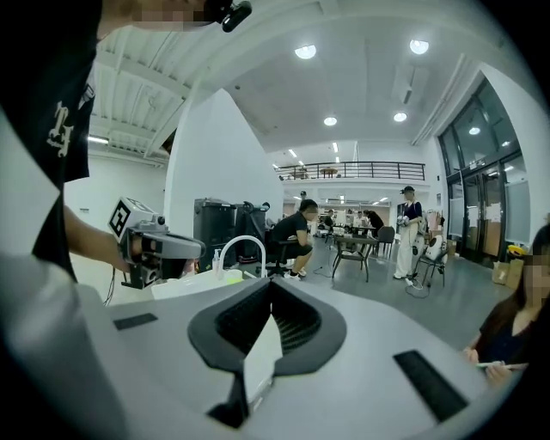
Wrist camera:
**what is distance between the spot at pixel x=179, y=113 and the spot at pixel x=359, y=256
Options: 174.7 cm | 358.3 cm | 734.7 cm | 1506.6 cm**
358.3 cm

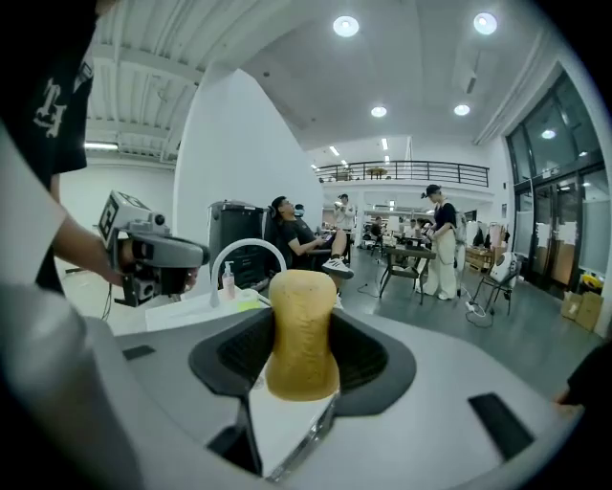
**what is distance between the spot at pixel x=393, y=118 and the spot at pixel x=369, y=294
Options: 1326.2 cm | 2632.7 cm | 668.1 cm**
668.1 cm

